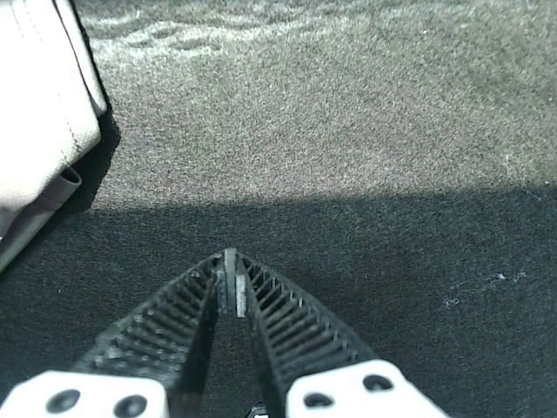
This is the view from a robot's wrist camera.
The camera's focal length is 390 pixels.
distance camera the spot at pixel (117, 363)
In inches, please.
The spot at pixel (117, 363) sits about 3.2 in away.

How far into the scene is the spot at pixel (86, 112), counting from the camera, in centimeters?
Around 17.0 cm.

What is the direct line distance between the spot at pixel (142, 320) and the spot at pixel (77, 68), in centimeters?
Roughly 12.2 cm in a straight line.

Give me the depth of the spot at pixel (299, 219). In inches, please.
I'd say 7.5 in.

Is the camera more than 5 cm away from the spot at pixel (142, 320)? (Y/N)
Y

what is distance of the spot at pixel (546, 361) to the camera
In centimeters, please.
About 21.6 cm from the camera.

